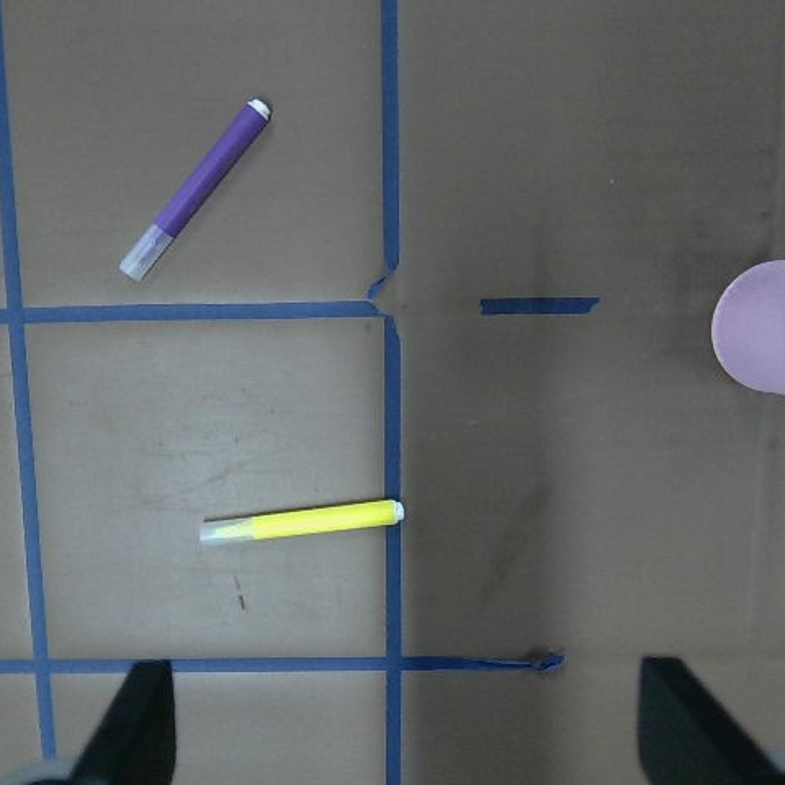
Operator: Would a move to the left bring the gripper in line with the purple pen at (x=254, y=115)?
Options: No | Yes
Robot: Yes
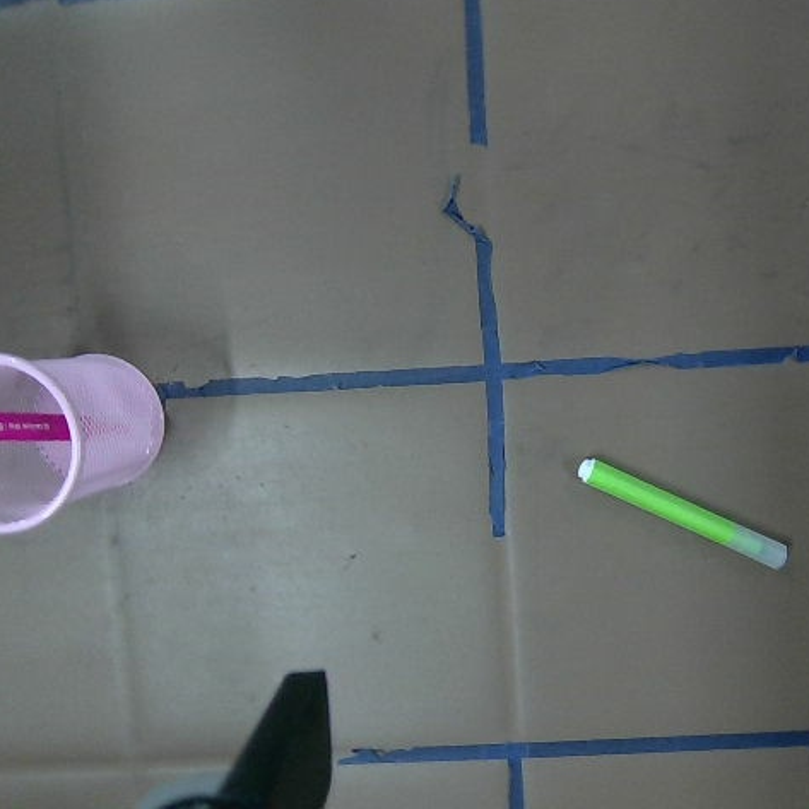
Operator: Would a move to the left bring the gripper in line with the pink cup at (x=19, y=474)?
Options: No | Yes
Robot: Yes
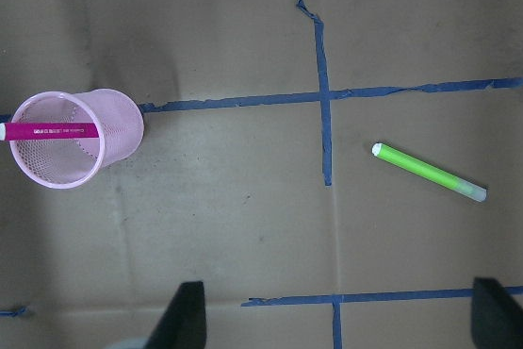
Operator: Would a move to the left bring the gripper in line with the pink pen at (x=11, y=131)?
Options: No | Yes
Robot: Yes
